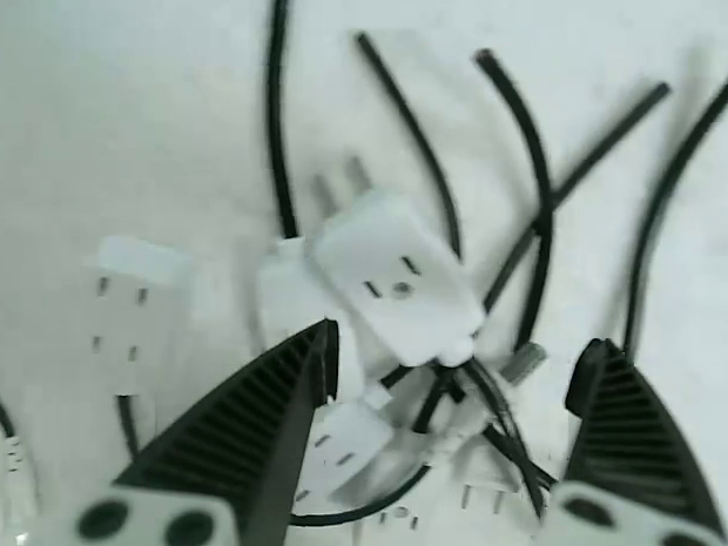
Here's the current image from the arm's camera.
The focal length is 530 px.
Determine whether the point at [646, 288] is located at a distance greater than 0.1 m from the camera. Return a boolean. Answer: True
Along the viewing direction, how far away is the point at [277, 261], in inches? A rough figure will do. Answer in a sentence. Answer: The camera sees the point at [277, 261] at a depth of 7 in.
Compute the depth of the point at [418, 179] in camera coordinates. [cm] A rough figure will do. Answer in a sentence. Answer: The point at [418, 179] sits 17 cm from the camera.
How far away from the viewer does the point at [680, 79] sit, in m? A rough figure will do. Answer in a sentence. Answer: The estimated depth of the point at [680, 79] from the camera is 0.15 m.
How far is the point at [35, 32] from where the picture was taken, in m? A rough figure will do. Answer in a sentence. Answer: The point at [35, 32] lies at roughly 0.16 m from the camera.
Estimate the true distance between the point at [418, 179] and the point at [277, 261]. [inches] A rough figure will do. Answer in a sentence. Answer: As the crow flies, the point at [418, 179] to the point at [277, 261] is 2 in.
